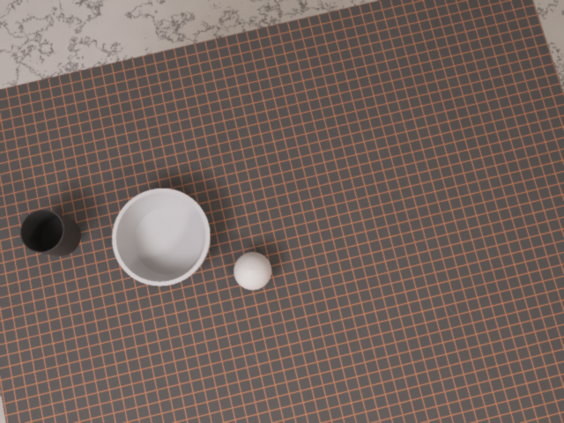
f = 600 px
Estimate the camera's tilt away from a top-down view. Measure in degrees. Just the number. 9
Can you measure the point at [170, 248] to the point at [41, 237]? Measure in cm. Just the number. 15.6
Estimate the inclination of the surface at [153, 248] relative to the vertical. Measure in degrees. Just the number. 90
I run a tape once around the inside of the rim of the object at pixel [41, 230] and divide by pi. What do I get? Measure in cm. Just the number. 4.7
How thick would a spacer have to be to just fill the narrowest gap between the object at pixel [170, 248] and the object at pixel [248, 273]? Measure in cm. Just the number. 3.4
